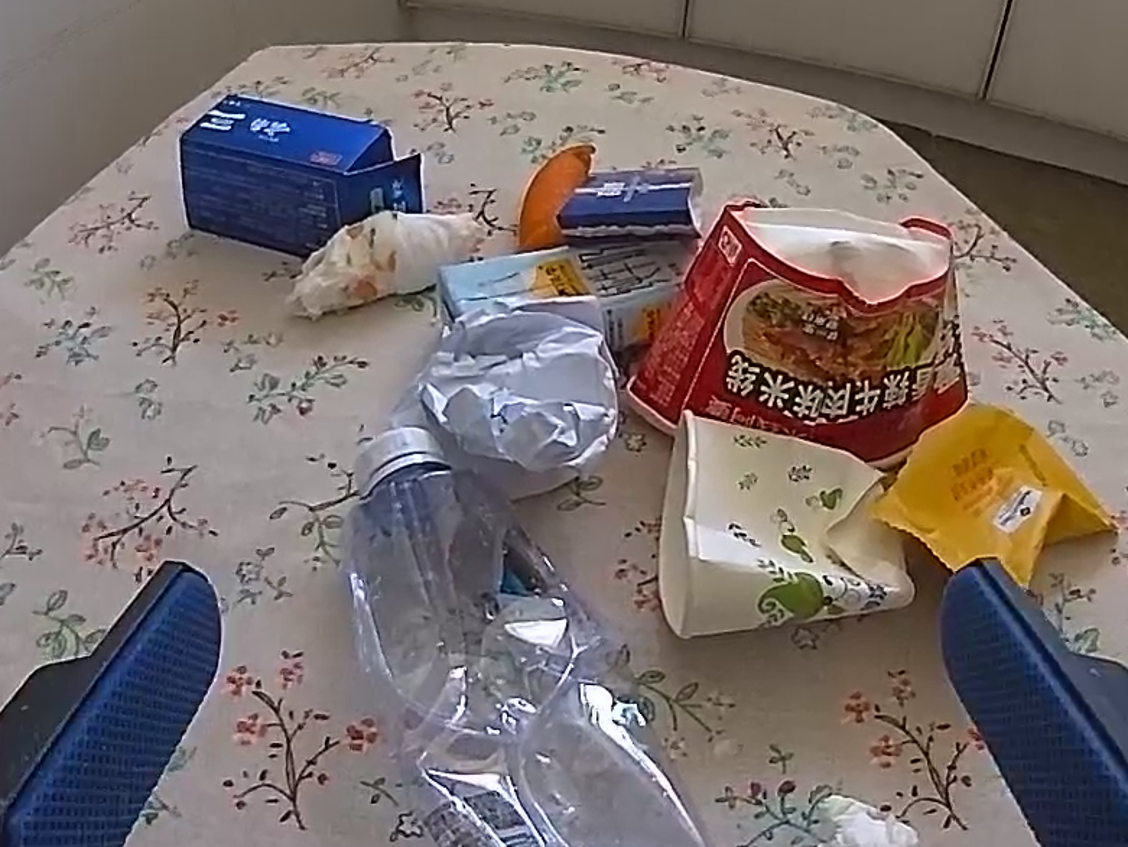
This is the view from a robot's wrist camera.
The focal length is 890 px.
**Question:** If you slide a card upward over the picture from the bottom, which of the paper cup at (767, 547) or the foil ball at (522, 402) disappears sooner?
**Answer:** the paper cup

**Question:** To carry something from the paper cup at (767, 547) over to the yellow wrapper at (998, 496), which direction in the camera image does the arm travel, right or left?
**Answer:** right

**Question:** If paper is unrolled rightward across the image from beyond both, which of the paper cup at (767, 547) or the foil ball at (522, 402) vanishes under it first?
**Answer:** the foil ball

**Question:** Would cropping away the right half of this picture keep the part of the red noodle bowl at (803, 337) in view?
**Answer:** no

